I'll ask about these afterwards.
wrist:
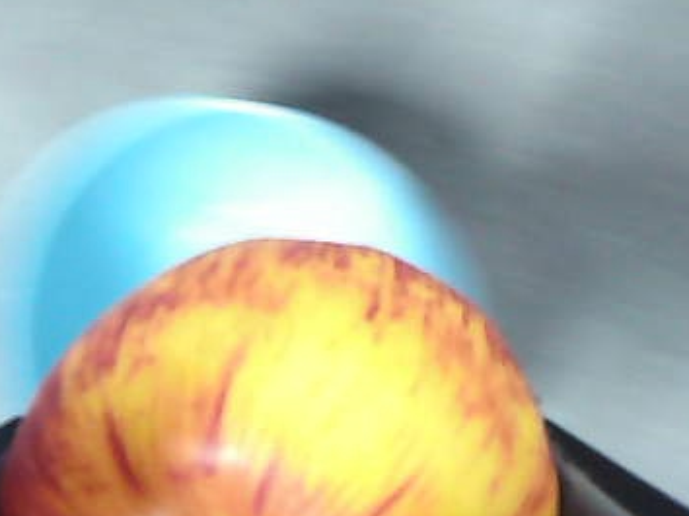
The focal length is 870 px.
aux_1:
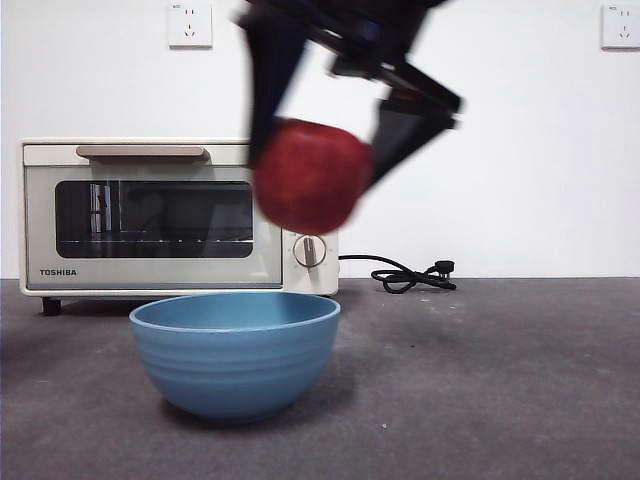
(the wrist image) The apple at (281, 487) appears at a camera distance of 9 centimeters.
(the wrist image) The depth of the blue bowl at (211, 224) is 27 centimeters.
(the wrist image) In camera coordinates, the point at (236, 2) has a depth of 27 centimeters.
